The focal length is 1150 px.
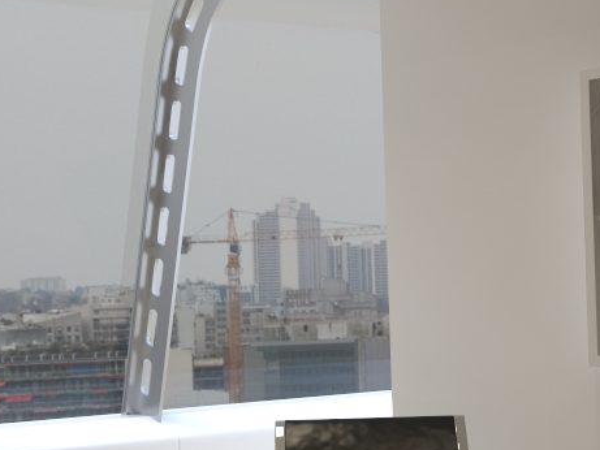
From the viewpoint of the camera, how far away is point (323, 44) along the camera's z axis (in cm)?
693

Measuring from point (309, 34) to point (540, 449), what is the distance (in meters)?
3.59

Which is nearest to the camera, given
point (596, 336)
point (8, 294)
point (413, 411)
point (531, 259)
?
point (596, 336)

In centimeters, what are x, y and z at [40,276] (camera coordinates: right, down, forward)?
(-140, 28, 623)

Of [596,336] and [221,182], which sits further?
[221,182]

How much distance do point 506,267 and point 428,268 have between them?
32 cm

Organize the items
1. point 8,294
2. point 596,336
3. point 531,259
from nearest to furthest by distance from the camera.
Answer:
point 596,336 < point 531,259 < point 8,294

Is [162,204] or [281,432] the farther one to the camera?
[162,204]

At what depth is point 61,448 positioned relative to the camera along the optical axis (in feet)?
19.5

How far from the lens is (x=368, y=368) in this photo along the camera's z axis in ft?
25.4

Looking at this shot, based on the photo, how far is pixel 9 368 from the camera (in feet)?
20.4

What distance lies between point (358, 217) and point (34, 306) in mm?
2219

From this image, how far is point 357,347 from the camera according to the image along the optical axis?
7650 mm

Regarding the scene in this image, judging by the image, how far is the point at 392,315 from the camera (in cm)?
429

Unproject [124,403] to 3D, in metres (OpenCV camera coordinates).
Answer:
(-1.03, 1.05, 6.70)

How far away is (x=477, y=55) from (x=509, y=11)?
0.19 m

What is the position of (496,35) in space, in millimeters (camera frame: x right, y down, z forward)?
(679, -652, 4044)

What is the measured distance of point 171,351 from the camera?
6811mm

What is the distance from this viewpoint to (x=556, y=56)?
3.89 metres

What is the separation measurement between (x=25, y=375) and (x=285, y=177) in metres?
1.95

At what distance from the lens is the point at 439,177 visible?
4.18 metres

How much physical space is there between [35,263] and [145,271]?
653 millimetres
